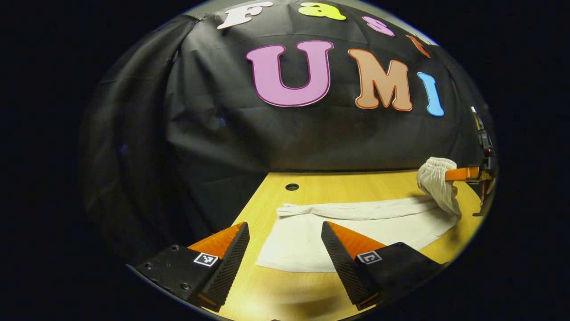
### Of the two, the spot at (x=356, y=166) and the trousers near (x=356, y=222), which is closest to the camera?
the trousers near (x=356, y=222)

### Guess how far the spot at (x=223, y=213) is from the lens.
about 0.710 m

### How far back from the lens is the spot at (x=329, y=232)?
about 0.118 m

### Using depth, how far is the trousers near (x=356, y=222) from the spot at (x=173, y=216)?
about 0.771 m

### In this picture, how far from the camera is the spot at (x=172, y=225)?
about 0.470 m

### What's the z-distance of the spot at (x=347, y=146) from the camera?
about 0.523 m

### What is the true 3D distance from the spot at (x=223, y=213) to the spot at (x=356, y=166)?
about 0.740 m

